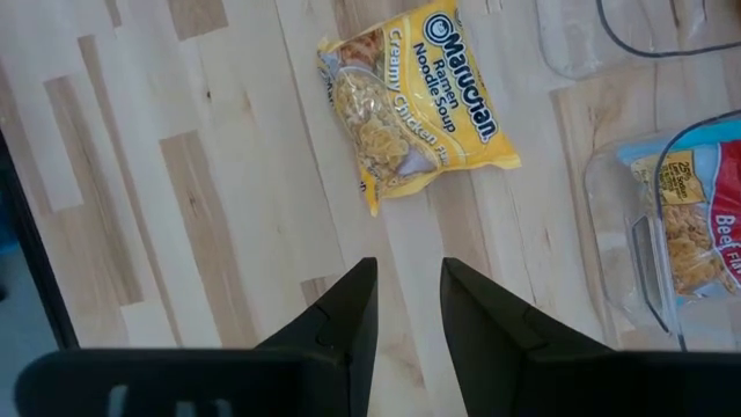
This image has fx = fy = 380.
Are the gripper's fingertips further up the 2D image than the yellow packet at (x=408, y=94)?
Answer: no
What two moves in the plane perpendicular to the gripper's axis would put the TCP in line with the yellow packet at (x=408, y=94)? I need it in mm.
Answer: right by 14; up by 40
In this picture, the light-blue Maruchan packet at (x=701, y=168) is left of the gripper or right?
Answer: right
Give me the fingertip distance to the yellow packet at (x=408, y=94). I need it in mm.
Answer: 199
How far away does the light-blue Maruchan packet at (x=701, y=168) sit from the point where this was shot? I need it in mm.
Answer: 252
